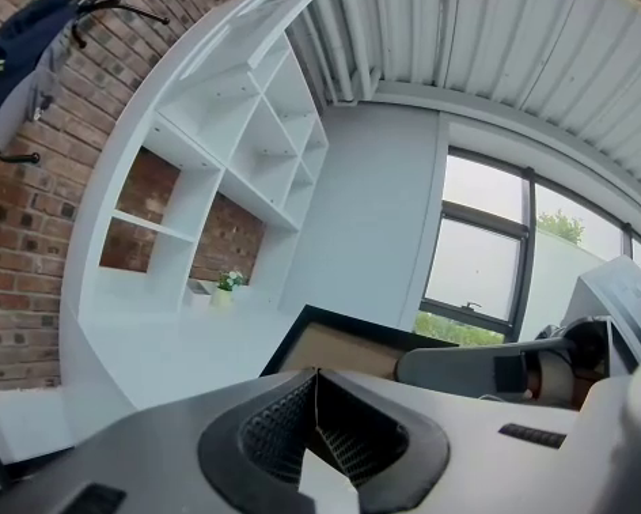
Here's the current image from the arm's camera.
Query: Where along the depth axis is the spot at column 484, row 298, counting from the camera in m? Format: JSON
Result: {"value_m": 1.50}
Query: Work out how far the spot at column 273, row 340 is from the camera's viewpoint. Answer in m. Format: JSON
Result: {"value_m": 0.71}
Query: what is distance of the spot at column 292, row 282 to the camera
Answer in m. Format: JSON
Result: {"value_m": 1.54}
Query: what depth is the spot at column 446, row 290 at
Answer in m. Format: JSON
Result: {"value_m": 1.59}
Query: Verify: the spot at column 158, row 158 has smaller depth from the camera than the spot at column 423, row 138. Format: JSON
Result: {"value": true}
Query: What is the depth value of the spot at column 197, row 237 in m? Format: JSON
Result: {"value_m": 0.59}
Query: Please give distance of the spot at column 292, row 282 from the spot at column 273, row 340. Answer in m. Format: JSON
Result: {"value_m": 0.83}
